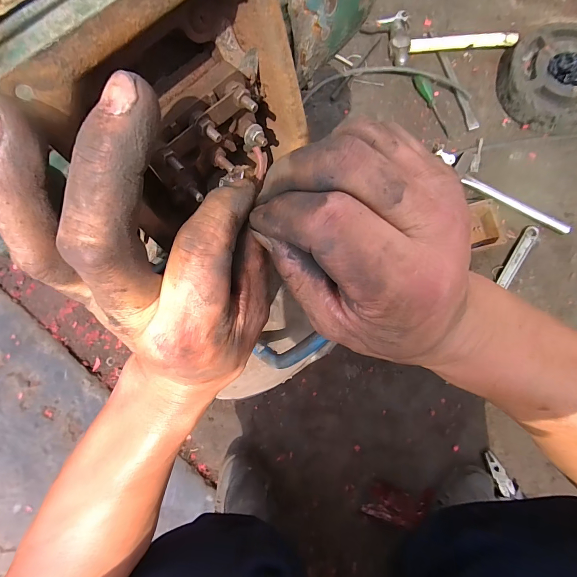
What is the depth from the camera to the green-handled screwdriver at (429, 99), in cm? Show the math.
Opposite edges: (412, 78), (448, 134)
Actual size across the line of sight ≈ 15.9 cm
Apparent size = √((448 − 412)² + (134 − 78)²) = 67 px
Focal length ≈ 320 px
Distance = focal length × actual size / apparent size = 320 × 15.9 / 67 = 75.9 cm
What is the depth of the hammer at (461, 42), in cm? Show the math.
Opposite edges: (388, 41), (518, 41)
Actual size across the line of sight ≈ 31.7 cm
Apparent size = 518 − 388 = 130 px
Distance = focal length × actual size / apparent size = 320 × 31.7 / 130 = 78.0 cm
